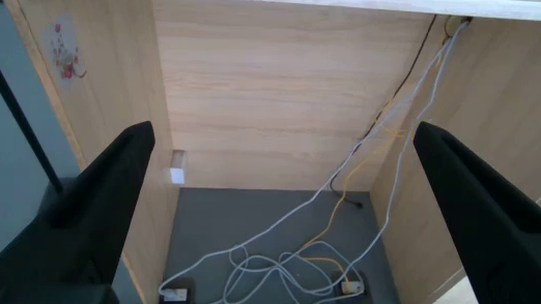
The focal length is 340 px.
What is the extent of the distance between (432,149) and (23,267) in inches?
4.93

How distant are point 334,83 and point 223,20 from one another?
363 mm

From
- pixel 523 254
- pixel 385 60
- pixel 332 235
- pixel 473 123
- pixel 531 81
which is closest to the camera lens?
pixel 523 254

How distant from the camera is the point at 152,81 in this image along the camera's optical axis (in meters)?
0.84

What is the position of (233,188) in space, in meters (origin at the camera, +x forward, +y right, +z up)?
(1.333, -0.144, -0.144)

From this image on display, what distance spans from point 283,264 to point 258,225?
0.16 m

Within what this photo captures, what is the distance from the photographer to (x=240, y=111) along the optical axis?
105.7 centimetres

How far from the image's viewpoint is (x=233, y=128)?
1.11 metres

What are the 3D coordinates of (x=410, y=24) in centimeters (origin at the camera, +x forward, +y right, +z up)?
(88.1, 36.0, 32.8)

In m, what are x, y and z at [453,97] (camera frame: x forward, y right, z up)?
(0.883, 0.467, 0.139)

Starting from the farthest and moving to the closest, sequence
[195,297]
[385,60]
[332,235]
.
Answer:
[332,235]
[195,297]
[385,60]

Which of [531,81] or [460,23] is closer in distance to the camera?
[531,81]

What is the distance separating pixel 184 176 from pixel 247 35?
534 mm

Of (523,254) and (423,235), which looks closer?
(523,254)

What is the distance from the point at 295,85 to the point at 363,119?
261 mm

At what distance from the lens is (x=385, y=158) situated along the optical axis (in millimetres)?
1239

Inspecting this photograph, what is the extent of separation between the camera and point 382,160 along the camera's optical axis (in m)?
1.25

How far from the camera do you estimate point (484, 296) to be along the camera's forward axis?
3.78 inches

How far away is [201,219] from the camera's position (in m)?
1.24

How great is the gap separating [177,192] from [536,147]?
1.05 metres

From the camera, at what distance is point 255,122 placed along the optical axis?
3.595 feet

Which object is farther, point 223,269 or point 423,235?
point 223,269

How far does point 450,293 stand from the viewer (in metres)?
0.90
